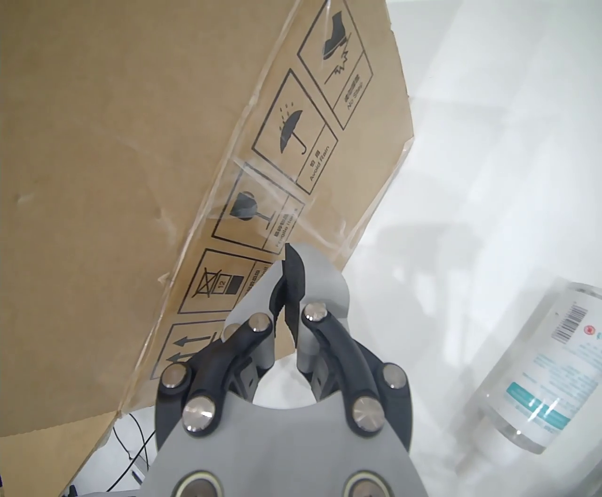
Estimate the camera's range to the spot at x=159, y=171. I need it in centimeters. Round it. The camera is 7 cm from the spot at x=159, y=171.
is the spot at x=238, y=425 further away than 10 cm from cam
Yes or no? No
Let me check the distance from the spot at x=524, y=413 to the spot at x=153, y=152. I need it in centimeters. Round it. My estimate is 21 cm.
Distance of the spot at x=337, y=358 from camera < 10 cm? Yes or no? Yes
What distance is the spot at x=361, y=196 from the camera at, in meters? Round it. 0.17 m.
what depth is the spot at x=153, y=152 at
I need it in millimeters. The depth is 64 mm.
